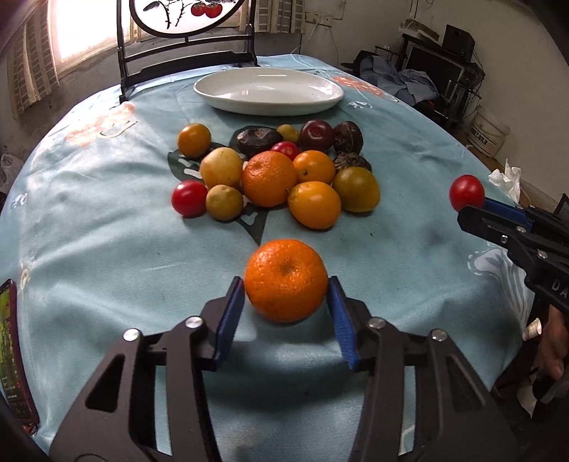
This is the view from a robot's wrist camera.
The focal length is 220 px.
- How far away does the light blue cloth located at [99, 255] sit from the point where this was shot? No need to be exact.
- I'd estimate 13 centimeters.
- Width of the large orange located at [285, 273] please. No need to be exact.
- 4 centimeters, roughly.
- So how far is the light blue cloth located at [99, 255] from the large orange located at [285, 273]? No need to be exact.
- Around 15 centimeters.
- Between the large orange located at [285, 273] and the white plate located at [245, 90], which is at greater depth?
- My answer is the white plate.
